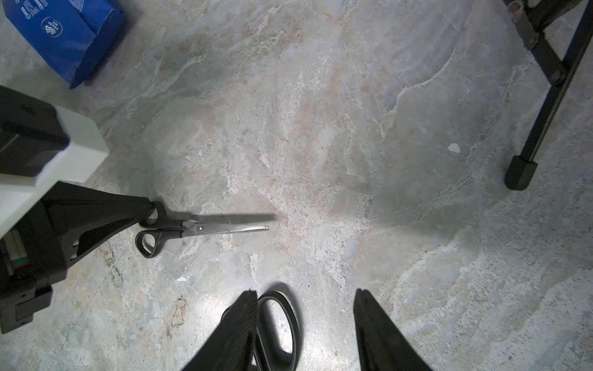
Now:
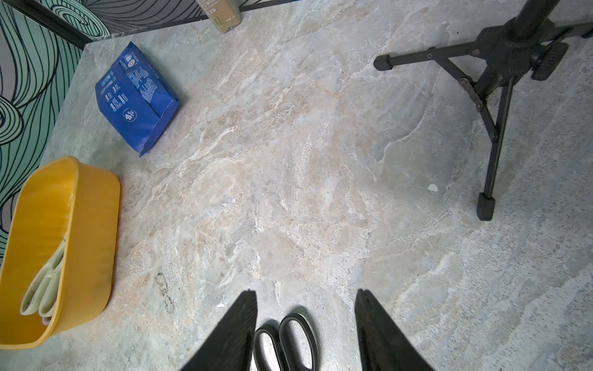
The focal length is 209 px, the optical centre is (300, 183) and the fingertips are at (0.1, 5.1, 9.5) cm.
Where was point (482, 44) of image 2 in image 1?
out of view
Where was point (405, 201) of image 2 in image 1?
[418, 163]
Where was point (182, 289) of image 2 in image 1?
[133, 259]
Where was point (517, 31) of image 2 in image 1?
out of view
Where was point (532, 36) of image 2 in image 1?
out of view
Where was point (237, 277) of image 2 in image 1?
[203, 246]
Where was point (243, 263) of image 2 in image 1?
[211, 231]
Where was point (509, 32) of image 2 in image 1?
out of view
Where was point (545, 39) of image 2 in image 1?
out of view
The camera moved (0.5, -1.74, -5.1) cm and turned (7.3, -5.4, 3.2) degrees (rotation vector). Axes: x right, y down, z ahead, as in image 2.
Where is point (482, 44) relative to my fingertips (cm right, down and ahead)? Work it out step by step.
In image 1: out of view, so can't triangulate
Depth by eye ≈ 15.1 cm
Right of the camera ≈ 13.2 cm
Down from the camera ≈ -9.4 cm
Offset = (right, down, depth) - fingertips = (13.2, -9.4, 15.1) - (0.1, 5.1, 9.5) = (13.1, -14.5, 5.6) cm
Between the fingers? no
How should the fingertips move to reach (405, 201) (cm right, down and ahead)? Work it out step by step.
In image 1: (418, 163)
Lens distortion: small
Without the rotation = (418, 163) rotated by (-7.3, 5.4, -3.2) degrees = (444, 182)
Shift in x = 444 - 405 = 39 px
Pixels from centre = 444 - 300 = 144 px
Depth = (focal length * move right - pixels from centre * move ahead) / shift = (209 * 0.5 - 144 * (-5.1)) / 39 = (104.5 - (-734.4)) / 39 = 838.9 / 39 = 21.5 cm
Right of the camera = (x - centre x) * depth / focal length = (405 - 300) * 21.5 / 209 = 10.8 cm
Down from the camera = (y - centre y) * depth / focal length = (201 - 183) * 21.5 / 209 = 1.9 cm
Offset = (right, down, depth) - fingertips = (10.8, 1.9, 21.5) - (0.1, 5.1, 9.5) = (10.7, -3.2, 12.0) cm
Between the fingers? no
